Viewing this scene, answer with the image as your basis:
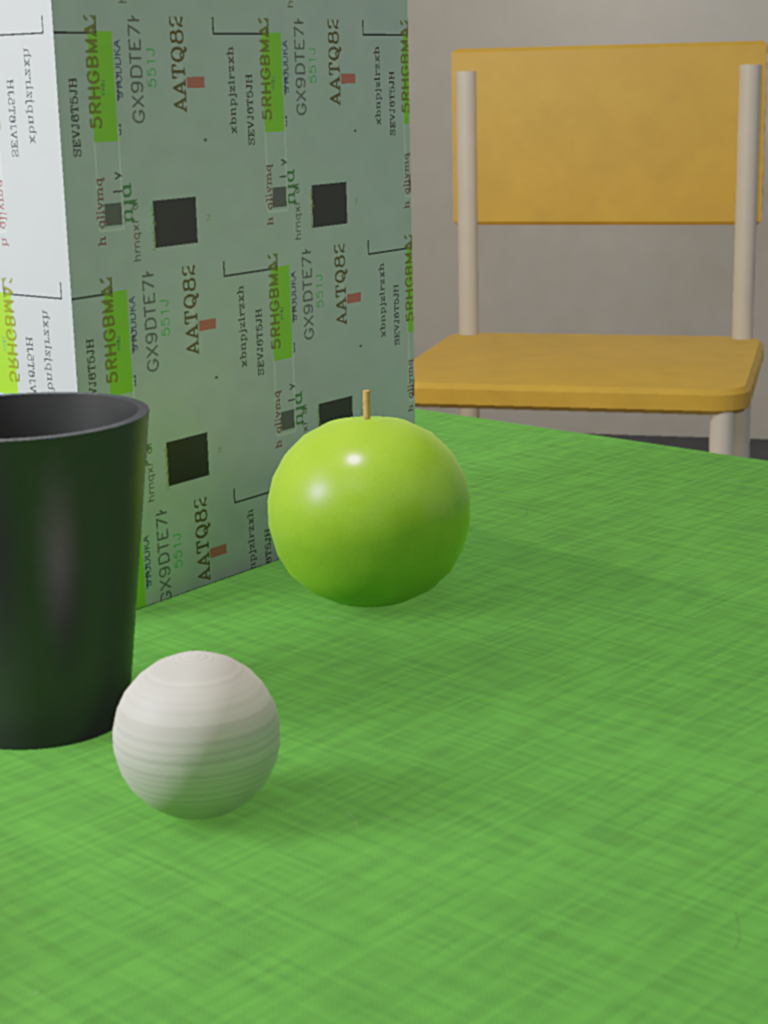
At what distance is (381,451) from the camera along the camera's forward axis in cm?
58.2

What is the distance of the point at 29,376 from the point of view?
1.934 feet

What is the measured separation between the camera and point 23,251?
0.578 m

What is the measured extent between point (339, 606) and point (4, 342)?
150mm

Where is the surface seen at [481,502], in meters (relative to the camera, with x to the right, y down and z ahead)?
(0.043, -0.004, 0.757)

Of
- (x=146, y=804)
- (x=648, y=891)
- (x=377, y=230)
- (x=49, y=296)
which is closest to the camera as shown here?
(x=648, y=891)

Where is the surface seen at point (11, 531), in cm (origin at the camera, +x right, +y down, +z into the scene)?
(-10.1, 0.5, 46.3)

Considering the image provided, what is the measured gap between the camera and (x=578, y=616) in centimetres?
59.5

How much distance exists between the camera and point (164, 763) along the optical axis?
41.8 centimetres

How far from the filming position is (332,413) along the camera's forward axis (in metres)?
0.686

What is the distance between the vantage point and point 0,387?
600 mm

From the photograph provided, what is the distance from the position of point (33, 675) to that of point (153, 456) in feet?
0.482

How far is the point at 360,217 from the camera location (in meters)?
0.684

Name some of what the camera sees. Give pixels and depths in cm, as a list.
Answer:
- ball (196, 735): 41.7 cm

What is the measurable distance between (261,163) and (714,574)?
0.229m

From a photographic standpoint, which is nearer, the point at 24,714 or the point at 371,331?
the point at 24,714

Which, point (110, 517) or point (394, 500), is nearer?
point (110, 517)

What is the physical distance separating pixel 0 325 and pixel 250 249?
0.099m
